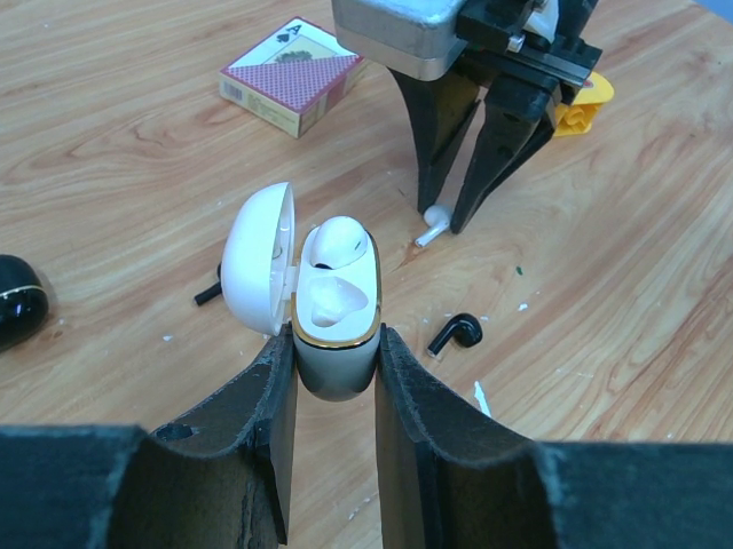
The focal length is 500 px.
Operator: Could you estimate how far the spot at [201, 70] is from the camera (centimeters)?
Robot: About 34.7 centimeters
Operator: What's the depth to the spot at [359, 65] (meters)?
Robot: About 0.353 meters
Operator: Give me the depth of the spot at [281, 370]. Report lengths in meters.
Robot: About 0.108 meters
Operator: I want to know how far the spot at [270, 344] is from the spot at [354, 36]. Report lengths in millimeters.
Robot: About 104 millimeters
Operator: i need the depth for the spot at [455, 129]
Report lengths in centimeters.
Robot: About 27.1 centimeters
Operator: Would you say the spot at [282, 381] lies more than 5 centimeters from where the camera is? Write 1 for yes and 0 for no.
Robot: 1
